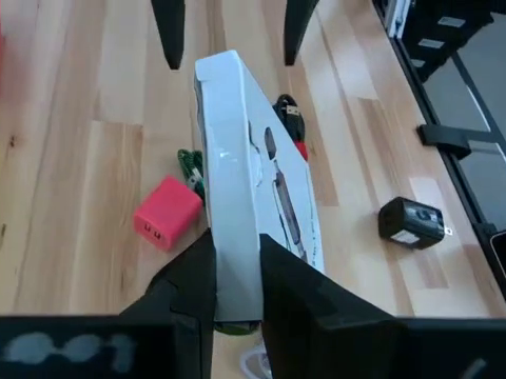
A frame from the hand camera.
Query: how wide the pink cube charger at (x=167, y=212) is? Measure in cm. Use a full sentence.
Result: The true width of the pink cube charger at (x=167, y=212) is 4.7 cm.
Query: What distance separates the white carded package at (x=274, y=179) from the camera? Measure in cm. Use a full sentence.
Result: The range from the camera to the white carded package at (x=274, y=179) is 13.3 cm.
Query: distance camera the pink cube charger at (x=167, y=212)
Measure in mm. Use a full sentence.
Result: From where the picture was taken, the pink cube charger at (x=167, y=212) is about 236 mm away.
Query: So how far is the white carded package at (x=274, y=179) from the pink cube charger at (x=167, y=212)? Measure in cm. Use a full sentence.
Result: Measured in 3D, the distance from the white carded package at (x=274, y=179) to the pink cube charger at (x=167, y=212) is 11.8 cm.
